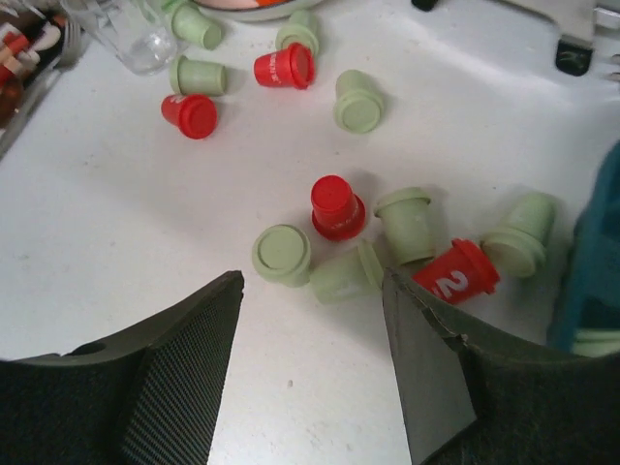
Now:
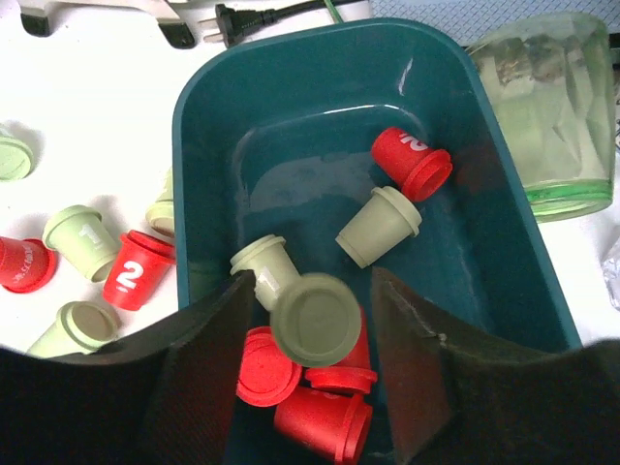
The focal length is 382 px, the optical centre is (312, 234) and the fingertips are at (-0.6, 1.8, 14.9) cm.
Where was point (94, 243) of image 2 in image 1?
[425, 233]
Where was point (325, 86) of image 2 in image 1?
out of view
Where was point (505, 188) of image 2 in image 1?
out of view
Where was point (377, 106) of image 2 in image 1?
out of view
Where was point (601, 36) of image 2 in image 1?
out of view
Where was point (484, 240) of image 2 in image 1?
out of view
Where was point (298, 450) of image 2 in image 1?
out of view
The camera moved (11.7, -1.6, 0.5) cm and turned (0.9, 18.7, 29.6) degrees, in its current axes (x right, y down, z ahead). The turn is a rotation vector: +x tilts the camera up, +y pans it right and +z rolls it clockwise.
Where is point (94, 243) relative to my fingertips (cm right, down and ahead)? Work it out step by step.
Match in image 1: (425, 233)
Lens distortion: small
Without the rotation = (425, 233) rotated by (-0.9, -18.7, -29.6) degrees = (289, 216)
Parallax in x = 289 - 94 = 195 px
Pixels from centre = 289 - 312 = -23 px
Depth = (focal length * move right - pixels from centre * move ahead) / parallax = (382 * 11.7 - (-23) * 0.5) / 195 = (4469.4 - (-11.5)) / 195 = 4480.9 / 195 = 23.0 cm
Right of the camera: about -13.3 cm
Down from the camera: about 0.5 cm
From the fingertips = (right, down, depth) - fingertips = (-13.3, 0.5, 23.0) - (-0.6, 1.8, 14.9) = (-12.7, -1.3, 8.1) cm
Would closing now pinch that exact spot? no
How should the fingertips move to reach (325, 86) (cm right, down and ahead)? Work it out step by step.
Match in image 1: out of view, so can't triangulate
Depth by eye: about 24.6 cm
Right of the camera = (x - centre x) * depth / focal length = (325 - 312) * 24.6 / 382 = 0.8 cm
Down from the camera = (y - centre y) * depth / focal length = (86 - 234) * 24.6 / 382 = -9.5 cm
From the fingertips = (right, down, depth) - fingertips = (0.8, -9.5, 24.6) - (-0.6, 1.8, 14.9) = (1.4, -11.3, 9.7) cm
Would closing now pinch that exact spot? no
